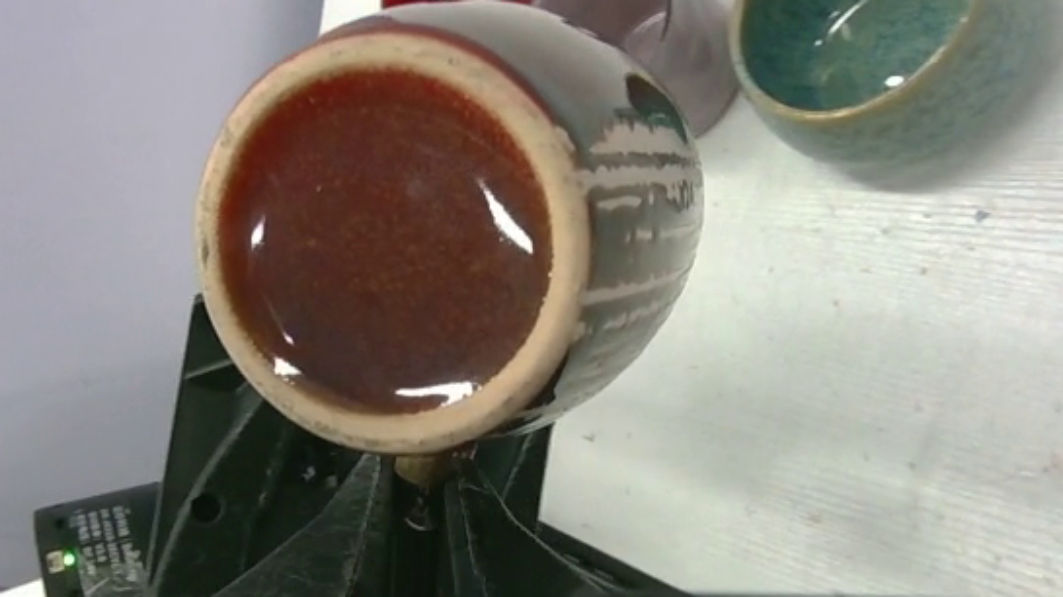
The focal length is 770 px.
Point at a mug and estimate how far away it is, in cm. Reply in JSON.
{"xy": [449, 203], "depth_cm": 9.9}
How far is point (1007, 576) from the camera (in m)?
0.323
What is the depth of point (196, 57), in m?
0.657
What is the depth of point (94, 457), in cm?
68.8
